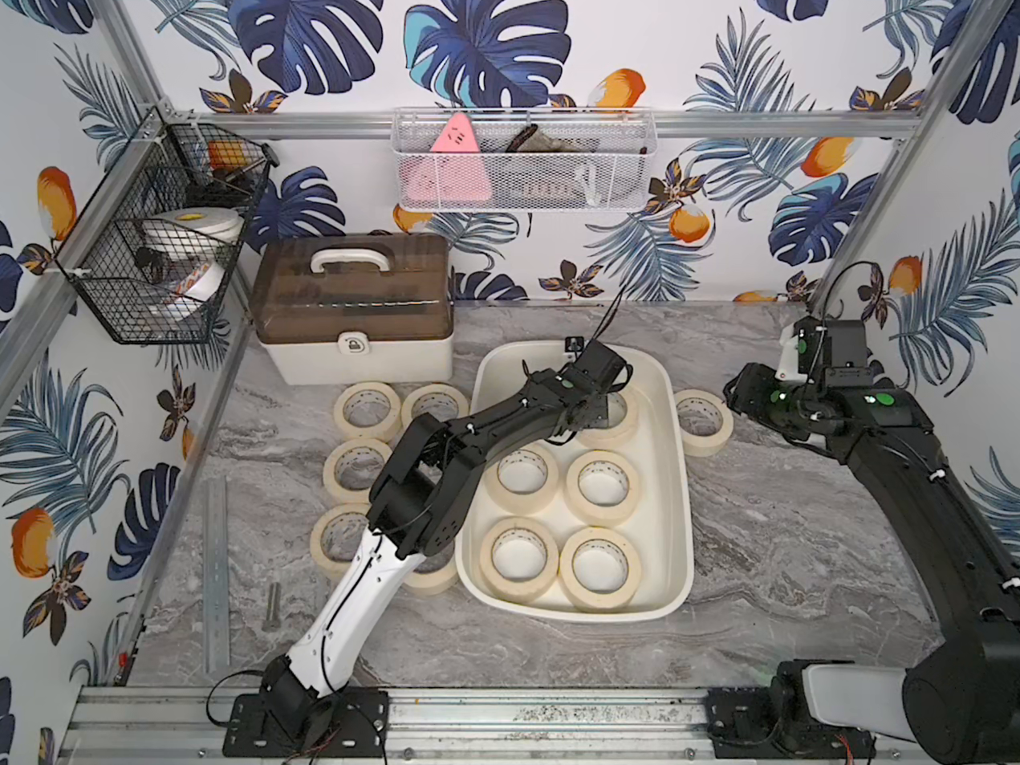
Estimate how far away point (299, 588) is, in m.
0.875
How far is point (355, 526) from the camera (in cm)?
93.3
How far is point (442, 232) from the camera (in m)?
1.136
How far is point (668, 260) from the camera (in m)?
1.187
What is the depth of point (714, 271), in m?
1.204
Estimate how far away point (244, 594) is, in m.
0.871
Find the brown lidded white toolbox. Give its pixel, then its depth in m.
(338, 311), 0.984 m
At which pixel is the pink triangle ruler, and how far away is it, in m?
(453, 172), 0.885 m
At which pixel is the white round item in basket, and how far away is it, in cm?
(188, 232), 80.6 cm
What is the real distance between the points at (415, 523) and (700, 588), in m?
0.487
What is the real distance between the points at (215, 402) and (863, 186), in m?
1.242
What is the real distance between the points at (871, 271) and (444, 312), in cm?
79.4
